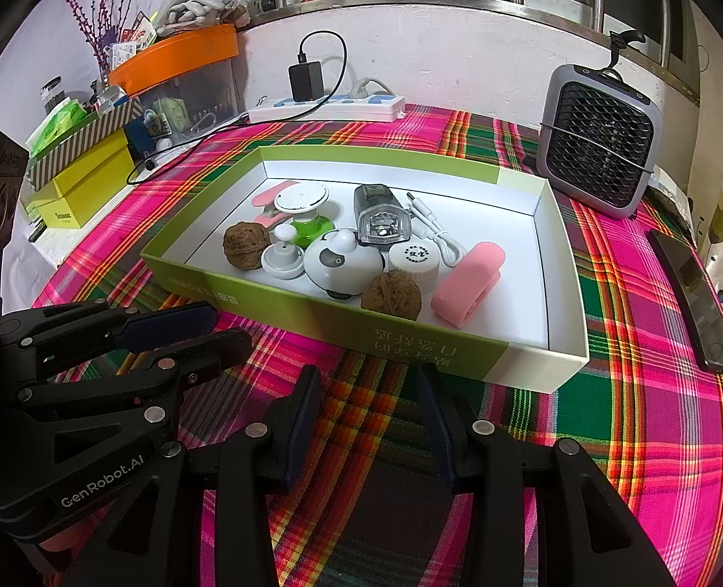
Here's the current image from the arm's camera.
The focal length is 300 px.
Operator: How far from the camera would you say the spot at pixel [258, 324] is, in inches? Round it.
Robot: 6 inches
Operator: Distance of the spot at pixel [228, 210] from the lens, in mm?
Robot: 219 millimetres
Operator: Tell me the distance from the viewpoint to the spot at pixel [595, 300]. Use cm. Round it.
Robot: 15 centimetres
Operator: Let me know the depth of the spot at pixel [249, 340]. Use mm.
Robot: 132 millimetres
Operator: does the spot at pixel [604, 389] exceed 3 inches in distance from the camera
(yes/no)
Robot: yes
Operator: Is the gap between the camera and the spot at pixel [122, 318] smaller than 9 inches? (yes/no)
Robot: yes
